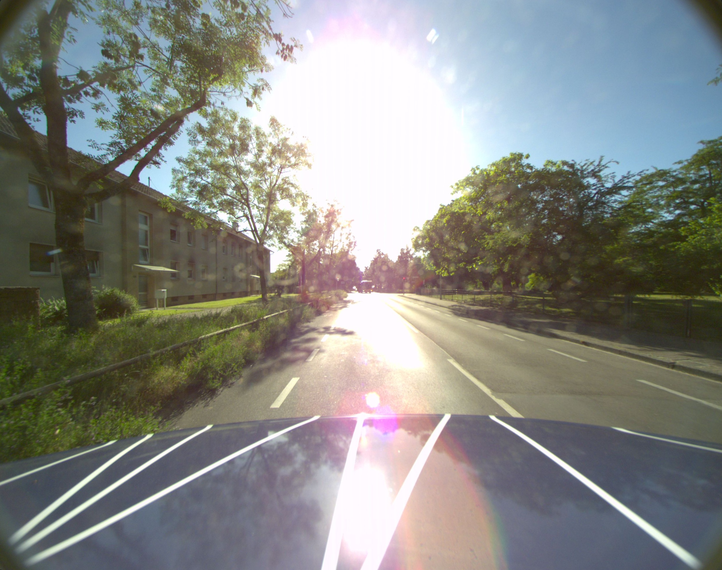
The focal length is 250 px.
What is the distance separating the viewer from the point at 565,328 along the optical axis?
31.3ft

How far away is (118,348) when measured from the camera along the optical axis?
4389 mm

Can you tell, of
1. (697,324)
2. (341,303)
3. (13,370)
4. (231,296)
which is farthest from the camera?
(231,296)

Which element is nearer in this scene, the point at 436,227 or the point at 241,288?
the point at 436,227

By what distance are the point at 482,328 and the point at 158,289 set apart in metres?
19.4

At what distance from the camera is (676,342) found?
685 centimetres

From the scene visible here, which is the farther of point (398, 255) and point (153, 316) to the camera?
point (398, 255)

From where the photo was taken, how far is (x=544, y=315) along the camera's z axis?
1215 centimetres

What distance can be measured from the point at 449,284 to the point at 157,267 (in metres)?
31.1

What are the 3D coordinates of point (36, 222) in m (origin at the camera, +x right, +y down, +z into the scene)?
(-13.29, -2.67, 10.35)

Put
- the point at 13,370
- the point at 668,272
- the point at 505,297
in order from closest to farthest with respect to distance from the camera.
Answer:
the point at 13,370
the point at 668,272
the point at 505,297

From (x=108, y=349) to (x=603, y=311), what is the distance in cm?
1664

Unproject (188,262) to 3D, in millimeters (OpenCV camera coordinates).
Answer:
(-13901, -2068, 20304)

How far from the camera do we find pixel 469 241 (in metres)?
17.9

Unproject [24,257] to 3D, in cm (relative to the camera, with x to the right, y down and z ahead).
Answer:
(-1325, -119, 995)

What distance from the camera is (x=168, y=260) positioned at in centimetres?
1800

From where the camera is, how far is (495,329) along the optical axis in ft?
34.0

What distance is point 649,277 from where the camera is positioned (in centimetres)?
1179

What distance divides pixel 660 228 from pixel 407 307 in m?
33.6

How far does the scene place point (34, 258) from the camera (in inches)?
410

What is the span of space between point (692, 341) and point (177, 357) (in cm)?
1219

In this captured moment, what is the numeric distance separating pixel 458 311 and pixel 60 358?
16.4 m

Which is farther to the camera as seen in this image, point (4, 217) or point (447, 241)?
point (447, 241)
